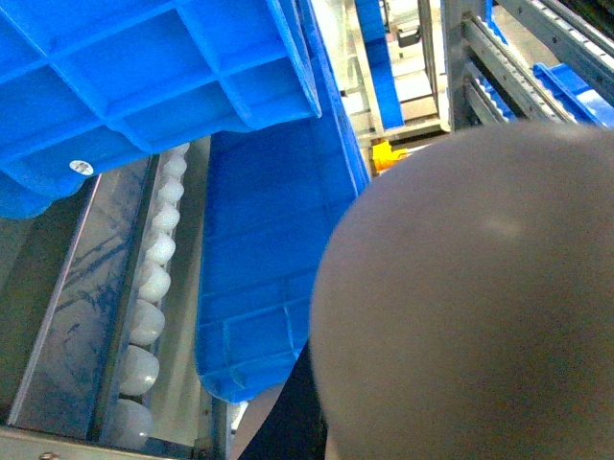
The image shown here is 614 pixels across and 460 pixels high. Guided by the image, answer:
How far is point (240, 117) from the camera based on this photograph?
0.15 metres

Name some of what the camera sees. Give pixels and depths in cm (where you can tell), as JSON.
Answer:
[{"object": "blue crate", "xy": [145, 86], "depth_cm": 13.8}, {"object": "metal track", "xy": [67, 307]}]

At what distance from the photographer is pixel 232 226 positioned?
0.35m

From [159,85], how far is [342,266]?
0.11 meters

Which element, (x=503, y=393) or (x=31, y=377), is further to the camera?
(x=31, y=377)

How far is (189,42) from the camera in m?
0.13

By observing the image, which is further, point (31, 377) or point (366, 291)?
point (31, 377)

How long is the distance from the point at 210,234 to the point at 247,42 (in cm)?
23.7

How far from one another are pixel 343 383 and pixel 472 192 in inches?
1.52

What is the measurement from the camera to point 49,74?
134 millimetres

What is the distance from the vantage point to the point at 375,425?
0.06 metres

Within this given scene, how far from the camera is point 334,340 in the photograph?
2.68 inches

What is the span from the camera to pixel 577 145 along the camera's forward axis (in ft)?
0.20

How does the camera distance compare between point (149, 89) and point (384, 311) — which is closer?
point (384, 311)

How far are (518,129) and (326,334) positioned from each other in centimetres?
4.9

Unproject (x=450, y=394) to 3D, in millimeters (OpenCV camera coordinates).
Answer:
(19, 22, 55)

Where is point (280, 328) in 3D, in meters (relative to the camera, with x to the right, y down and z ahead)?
(-0.026, 0.066, 0.284)

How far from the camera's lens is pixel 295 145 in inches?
15.84
